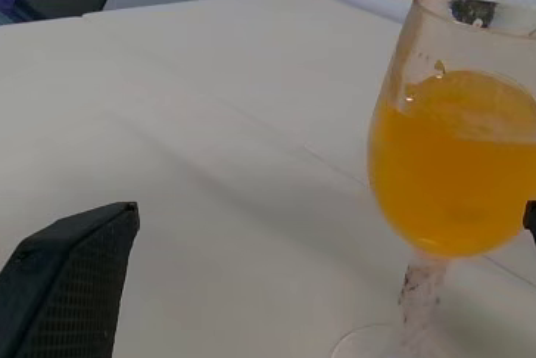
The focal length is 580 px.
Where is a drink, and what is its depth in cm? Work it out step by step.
Location: (463, 153)
Endpoints: (388, 219), (530, 94)
Size in the image = sqrt((530 - 388)^2 + (219 - 94)^2) = 189 px
Real size: about 6.4 cm
Distance from the camera = focal length * real size / size in the image = 580 * 6.4 / 189 = 19.6 cm
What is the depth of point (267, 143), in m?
0.46
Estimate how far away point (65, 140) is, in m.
0.44
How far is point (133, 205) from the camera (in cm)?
10.2
